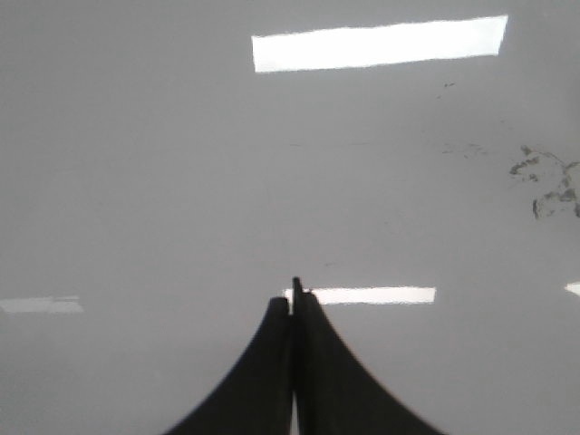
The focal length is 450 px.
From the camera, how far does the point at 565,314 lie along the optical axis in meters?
0.321

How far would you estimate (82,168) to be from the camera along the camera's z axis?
0.369 metres

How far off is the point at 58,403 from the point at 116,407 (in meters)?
0.044

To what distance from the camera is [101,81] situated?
38.3cm

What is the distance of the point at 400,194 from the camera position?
348 millimetres

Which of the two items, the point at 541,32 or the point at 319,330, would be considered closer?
the point at 319,330

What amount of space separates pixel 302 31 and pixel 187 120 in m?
0.123

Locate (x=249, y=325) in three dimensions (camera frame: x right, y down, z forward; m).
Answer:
(-0.028, 0.088, 0.333)

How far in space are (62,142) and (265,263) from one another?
0.198 metres

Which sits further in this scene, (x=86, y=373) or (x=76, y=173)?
(x=76, y=173)

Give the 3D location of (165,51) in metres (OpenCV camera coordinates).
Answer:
(-0.104, -0.134, 0.385)

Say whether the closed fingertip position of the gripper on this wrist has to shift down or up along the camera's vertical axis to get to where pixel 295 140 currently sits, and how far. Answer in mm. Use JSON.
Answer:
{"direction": "up", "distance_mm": 87}

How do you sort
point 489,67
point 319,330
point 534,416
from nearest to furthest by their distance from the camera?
point 319,330
point 534,416
point 489,67

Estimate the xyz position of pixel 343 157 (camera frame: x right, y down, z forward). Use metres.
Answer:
(0.045, -0.040, 0.358)

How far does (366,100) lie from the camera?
1.202ft

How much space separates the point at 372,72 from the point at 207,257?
0.664ft

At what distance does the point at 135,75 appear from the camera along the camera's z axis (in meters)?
0.383

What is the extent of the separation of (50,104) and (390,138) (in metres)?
0.286

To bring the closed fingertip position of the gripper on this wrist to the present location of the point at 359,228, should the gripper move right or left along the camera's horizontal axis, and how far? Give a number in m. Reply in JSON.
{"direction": "right", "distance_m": 0.053}

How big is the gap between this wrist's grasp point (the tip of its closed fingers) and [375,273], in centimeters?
23.0

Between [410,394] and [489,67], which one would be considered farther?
[489,67]

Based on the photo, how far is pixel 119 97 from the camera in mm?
380

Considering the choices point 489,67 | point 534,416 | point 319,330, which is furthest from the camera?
point 489,67

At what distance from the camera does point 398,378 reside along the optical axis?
32.1cm

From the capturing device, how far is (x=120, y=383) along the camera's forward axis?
0.329 metres

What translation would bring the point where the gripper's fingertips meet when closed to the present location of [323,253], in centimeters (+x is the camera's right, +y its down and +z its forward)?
(2.5, 0.3, 22.6)

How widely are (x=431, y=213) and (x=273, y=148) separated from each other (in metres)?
0.135
